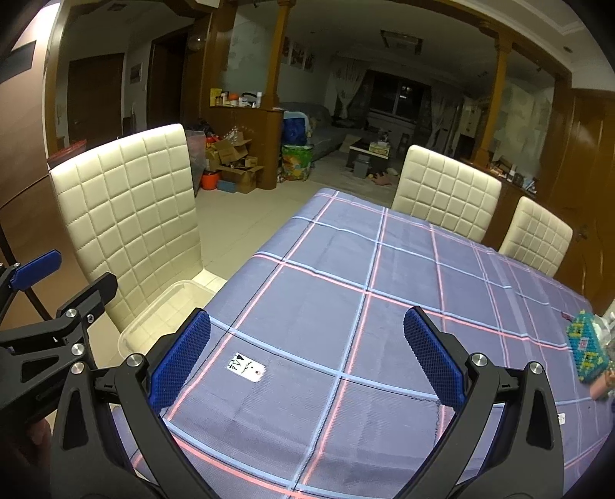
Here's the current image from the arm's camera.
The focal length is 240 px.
Give the depth of the surface at (x=259, y=217) relative to the camera. [metres] Answer in JSON.
=> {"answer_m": 2.02}
How far off is the surface at (x=482, y=204) from whoever took this picture in metres? Answer in JSON.
=> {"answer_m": 0.68}
In this image, which is closer: the surface at (x=261, y=86) or the surface at (x=442, y=100)? Answer in JSON.
=> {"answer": "surface at (x=261, y=86)"}
Where along the depth axis is the surface at (x=446, y=411), counting from the camera in metres? Answer in JSON.
=> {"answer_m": 0.22}
Kindly provide the distance between the surface at (x=259, y=217) and the surface at (x=261, y=90). [metres] Answer in JSON.
=> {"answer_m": 1.47}
